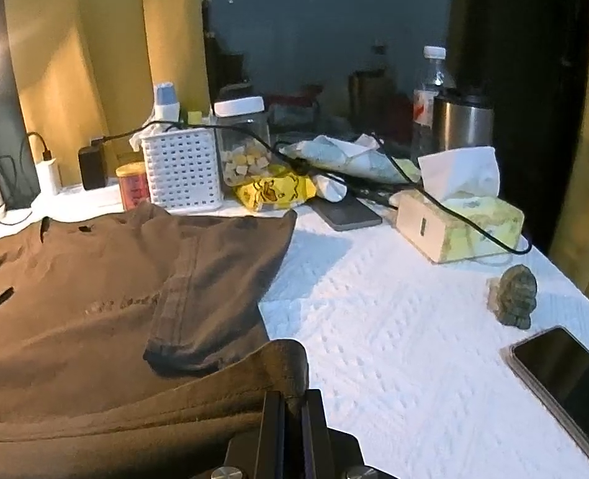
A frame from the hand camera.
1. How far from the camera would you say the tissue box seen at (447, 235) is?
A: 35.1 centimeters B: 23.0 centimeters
A
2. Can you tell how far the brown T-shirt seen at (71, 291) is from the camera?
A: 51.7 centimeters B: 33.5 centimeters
B
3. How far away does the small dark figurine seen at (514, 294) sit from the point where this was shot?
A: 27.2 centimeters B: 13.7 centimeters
A
